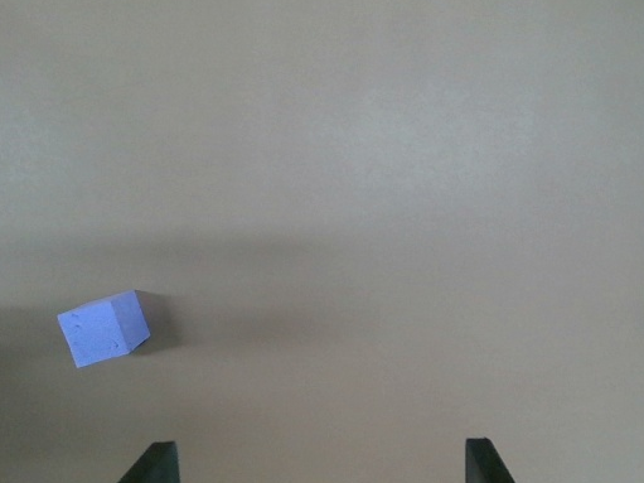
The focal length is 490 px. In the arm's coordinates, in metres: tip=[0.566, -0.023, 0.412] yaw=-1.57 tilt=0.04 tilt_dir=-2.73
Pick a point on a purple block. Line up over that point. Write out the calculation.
Purple block: pixel (102, 329)
Going straight down, the gripper lands at: (337, 264)
Error right in the picture: about -0.248 m
Error up in the picture: about -0.055 m
Picture right, in the arm's axes = (cos(yaw), sin(yaw)) = (cos(-1.57), sin(-1.57)) = (0.001, -1.000)
Picture up, in the arm's axes = (-sin(yaw), cos(yaw)) = (1.000, 0.001)
Move = error right * picture right + error up * picture up = -0.248 * (0.001, -1.000) + (-0.055) * (1.000, 0.001) = (-0.055, 0.248) m
Target = tip + move = (0.566, -0.023) + (-0.055, 0.248) = (0.511, 0.225) m
Length of the move = sqrt((-0.055)^2 + 0.248^2) = 0.254 m
Lined up to begin with (within 0.02 m)? 0.254 >= 0.02, so no
